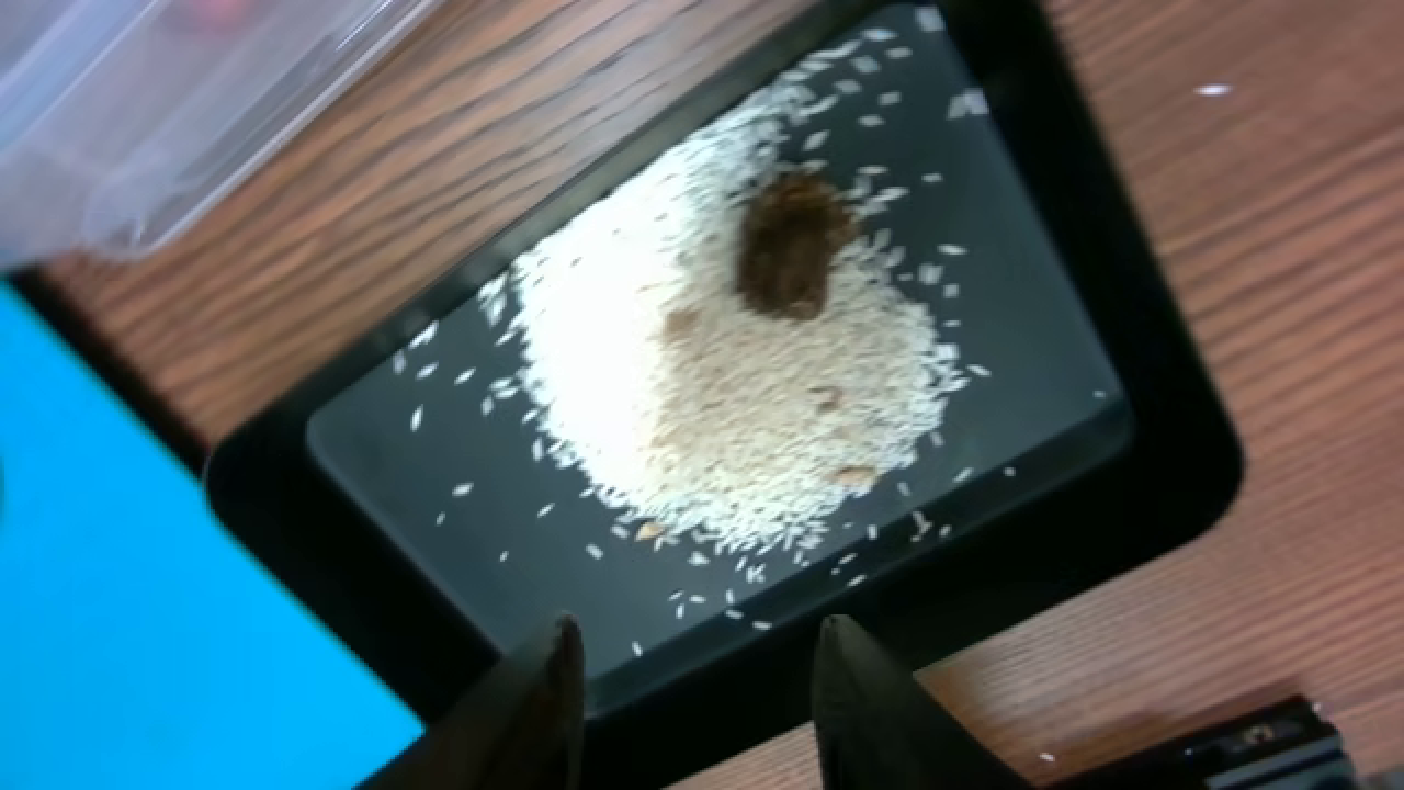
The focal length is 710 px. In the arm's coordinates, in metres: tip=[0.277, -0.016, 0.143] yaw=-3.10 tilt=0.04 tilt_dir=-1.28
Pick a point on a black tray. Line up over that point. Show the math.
Black tray: at (1119, 450)
Where the gripper would land: (703, 332)
Gap right in the image ≈ 0.141 m
Gap up in the image ≈ -0.040 m
Image right, in the arm's axes = (cos(yaw), sin(yaw)) = (cos(-3.10), sin(-3.10)) = (-0.999, -0.042)
Image up, in the arm's axes = (-sin(yaw), cos(yaw)) = (0.042, -0.999)
Move = gap right × image right + gap up × image up = 0.141 × (-0.999, -0.042) + (-0.040) × (0.042, -0.999) = (-0.143, 0.034) m
Target = tip + move = (0.277, -0.016) + (-0.143, 0.034) = (0.134, 0.018) m
Length of the move = √((-0.143)² + 0.034²) = 0.147 m
Already lined up (within 0.02 m)? 0.147 ≥ 0.02, so no
